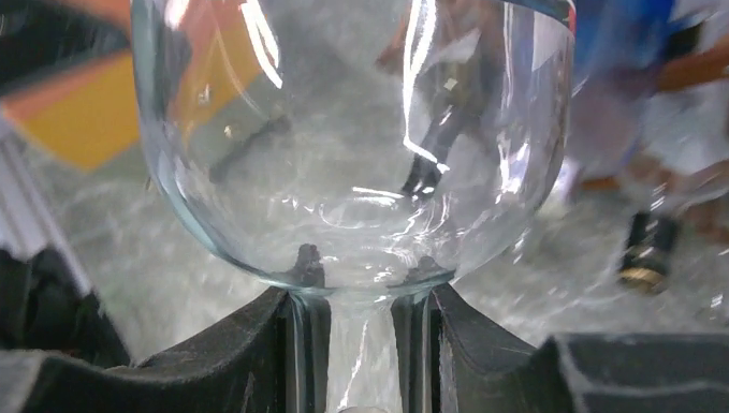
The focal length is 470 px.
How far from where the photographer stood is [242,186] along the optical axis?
92 mm

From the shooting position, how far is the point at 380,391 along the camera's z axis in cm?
11.0

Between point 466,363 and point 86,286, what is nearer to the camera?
point 466,363

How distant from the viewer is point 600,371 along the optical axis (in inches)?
1.24

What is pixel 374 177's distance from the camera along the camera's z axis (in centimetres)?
9.0

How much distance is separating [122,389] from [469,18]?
0.078 m

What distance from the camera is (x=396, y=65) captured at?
0.084 metres

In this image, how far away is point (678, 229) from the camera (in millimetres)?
293

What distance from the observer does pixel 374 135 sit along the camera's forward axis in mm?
87

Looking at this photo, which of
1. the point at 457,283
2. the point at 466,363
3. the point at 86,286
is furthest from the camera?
the point at 86,286

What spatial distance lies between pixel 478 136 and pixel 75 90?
41.9 centimetres

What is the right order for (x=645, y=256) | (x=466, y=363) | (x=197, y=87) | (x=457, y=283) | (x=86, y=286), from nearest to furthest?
(x=466, y=363) < (x=197, y=87) < (x=645, y=256) < (x=457, y=283) < (x=86, y=286)

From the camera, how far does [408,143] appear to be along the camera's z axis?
88 mm

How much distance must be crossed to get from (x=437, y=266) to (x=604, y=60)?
216 mm

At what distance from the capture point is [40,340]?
1.446 feet

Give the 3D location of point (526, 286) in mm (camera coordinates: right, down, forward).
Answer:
(157, 78, 442)

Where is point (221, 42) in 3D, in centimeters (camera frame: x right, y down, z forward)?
(-2.6, -2.9, 8.6)

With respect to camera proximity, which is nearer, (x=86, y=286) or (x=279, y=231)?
(x=279, y=231)

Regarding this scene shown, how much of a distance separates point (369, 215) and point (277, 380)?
3.9 cm

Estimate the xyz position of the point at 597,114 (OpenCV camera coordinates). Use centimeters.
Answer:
(12.8, -5.1, 25.0)

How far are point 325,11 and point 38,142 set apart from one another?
1.429 ft

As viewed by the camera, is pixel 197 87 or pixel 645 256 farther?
pixel 645 256

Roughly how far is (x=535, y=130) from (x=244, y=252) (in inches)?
2.60
